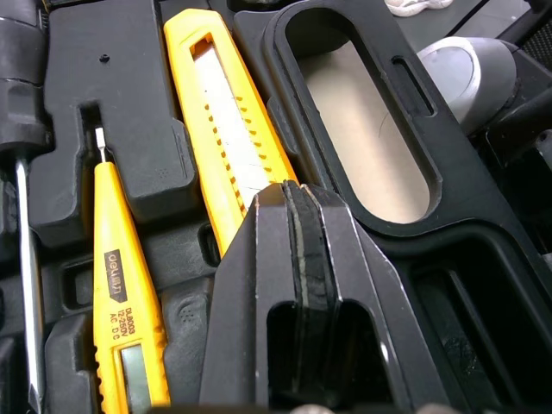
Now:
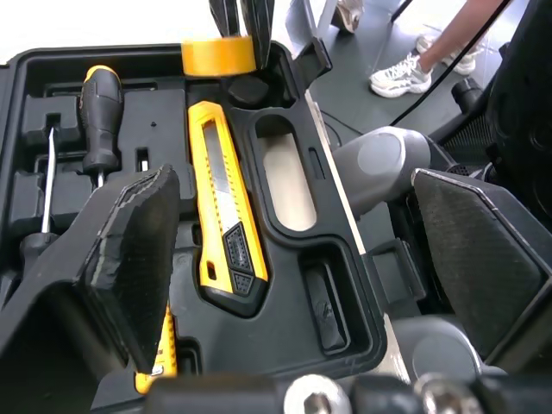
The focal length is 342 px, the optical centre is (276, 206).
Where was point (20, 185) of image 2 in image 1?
out of view
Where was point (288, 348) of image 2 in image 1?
hidden
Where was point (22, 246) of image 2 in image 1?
out of view
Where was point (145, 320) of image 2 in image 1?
on the gripper
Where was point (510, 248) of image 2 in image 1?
on the gripper
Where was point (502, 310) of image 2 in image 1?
on the gripper
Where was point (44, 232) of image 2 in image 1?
out of view
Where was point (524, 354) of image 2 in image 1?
on the gripper
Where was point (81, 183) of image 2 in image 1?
out of view
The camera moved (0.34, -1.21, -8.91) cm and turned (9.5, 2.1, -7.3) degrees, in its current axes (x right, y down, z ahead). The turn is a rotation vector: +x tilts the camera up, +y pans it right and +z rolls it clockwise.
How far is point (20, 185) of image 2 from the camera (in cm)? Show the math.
Match in image 1: out of view, so can't triangulate
Estimated depth: about 18.6 cm
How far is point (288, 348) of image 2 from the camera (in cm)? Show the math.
Match in image 1: hidden, so can't triangulate
Estimated depth: about 16.7 cm
